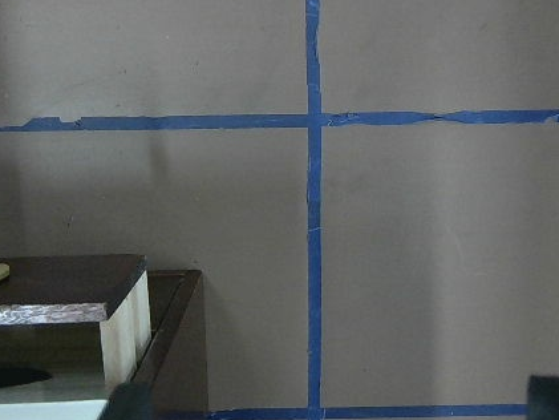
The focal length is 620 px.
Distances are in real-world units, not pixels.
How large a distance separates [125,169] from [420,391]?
0.970 ft

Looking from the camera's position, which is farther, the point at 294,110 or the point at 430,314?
the point at 430,314

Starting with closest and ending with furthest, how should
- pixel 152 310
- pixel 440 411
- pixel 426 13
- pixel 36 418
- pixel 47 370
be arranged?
1. pixel 36 418
2. pixel 47 370
3. pixel 152 310
4. pixel 426 13
5. pixel 440 411

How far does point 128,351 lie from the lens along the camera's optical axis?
12.56 inches

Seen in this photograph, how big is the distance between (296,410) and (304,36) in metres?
0.299

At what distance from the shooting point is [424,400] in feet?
1.688

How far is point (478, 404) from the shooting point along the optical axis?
0.515m

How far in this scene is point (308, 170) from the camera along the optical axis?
47.0cm

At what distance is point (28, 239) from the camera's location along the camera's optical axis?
48.5cm

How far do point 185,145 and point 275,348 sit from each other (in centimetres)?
17.8

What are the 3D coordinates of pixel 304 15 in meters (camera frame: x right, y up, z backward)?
(0.018, 0.142, -0.443)

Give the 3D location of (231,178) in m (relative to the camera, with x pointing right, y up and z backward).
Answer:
(-0.037, 0.024, -0.472)

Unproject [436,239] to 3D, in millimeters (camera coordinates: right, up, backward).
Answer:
(122, -23, -482)

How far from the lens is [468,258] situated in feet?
1.594

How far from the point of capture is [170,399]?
1.191 feet

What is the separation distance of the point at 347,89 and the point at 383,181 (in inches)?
2.97

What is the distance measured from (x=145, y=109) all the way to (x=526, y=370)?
367mm

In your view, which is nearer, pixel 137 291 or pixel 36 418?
pixel 36 418

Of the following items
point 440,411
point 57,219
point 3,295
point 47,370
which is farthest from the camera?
point 440,411

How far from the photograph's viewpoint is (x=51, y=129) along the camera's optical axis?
465 millimetres

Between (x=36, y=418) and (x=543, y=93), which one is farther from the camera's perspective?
(x=543, y=93)

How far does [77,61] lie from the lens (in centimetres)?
45.3

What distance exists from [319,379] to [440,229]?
0.156 m
